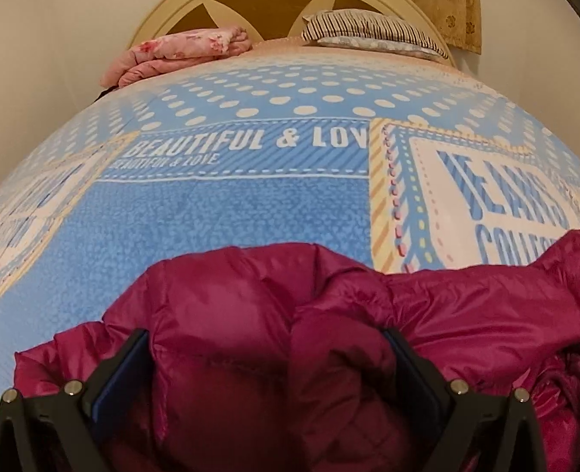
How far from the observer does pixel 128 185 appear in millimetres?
210

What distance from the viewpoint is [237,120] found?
0.942ft

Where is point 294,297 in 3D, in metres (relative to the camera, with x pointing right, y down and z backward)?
(0.002, 0.024, -0.101)

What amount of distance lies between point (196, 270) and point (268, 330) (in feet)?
0.131

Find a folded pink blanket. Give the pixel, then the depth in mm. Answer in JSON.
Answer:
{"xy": [181, 53], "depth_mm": 674}

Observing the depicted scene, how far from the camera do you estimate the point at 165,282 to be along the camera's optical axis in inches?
3.94

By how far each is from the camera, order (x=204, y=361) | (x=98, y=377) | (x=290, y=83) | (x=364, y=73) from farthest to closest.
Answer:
(x=364, y=73)
(x=290, y=83)
(x=204, y=361)
(x=98, y=377)

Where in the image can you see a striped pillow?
(370, 30)

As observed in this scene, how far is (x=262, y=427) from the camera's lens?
0.240 ft

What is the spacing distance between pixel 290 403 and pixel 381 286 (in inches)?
2.36

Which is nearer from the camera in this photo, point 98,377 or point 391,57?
point 98,377

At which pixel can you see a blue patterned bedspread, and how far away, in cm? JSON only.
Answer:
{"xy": [227, 201], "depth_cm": 18.3}

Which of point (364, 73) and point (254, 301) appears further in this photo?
point (364, 73)

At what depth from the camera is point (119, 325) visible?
0.097 metres

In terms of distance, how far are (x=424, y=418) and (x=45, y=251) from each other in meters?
0.284

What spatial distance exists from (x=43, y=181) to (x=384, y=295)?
1.496 ft

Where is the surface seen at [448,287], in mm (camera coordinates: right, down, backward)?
(76, 23, -108)

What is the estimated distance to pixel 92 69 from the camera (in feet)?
3.379

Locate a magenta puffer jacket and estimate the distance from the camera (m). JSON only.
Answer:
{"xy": [253, 327], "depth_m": 0.090}

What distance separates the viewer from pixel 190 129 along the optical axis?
0.282 metres

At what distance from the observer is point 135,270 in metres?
0.143
